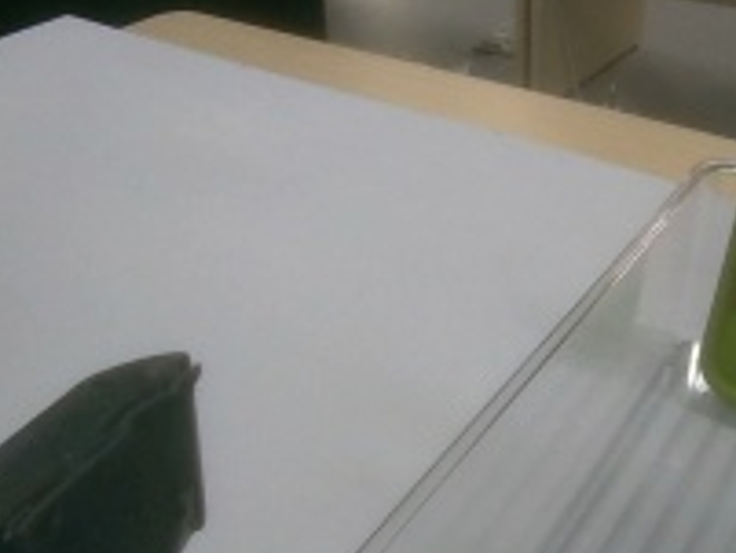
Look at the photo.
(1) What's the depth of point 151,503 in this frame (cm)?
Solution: The depth is 7.9 centimeters.
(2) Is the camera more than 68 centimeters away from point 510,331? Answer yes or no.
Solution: No
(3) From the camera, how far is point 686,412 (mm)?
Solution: Roughly 255 millimeters from the viewpoint.
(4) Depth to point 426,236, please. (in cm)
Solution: It's about 36.3 centimeters away.
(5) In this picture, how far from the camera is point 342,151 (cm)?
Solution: Close to 43.8 centimeters.
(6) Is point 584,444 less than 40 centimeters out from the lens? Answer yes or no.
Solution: Yes
